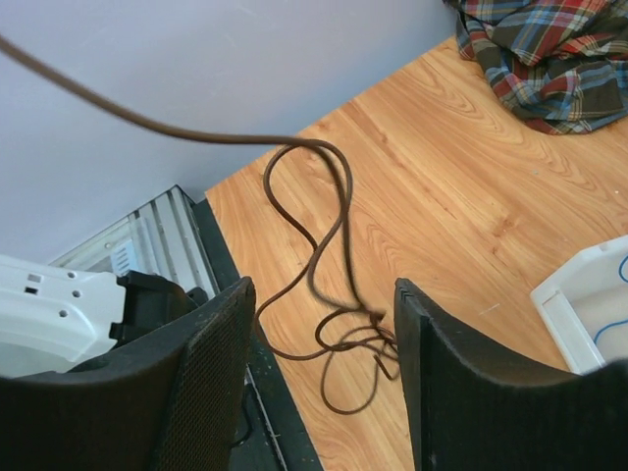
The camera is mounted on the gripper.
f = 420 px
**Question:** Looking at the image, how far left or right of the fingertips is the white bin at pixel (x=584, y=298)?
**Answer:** Right 22.8cm

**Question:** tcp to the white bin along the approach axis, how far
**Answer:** 12.3cm

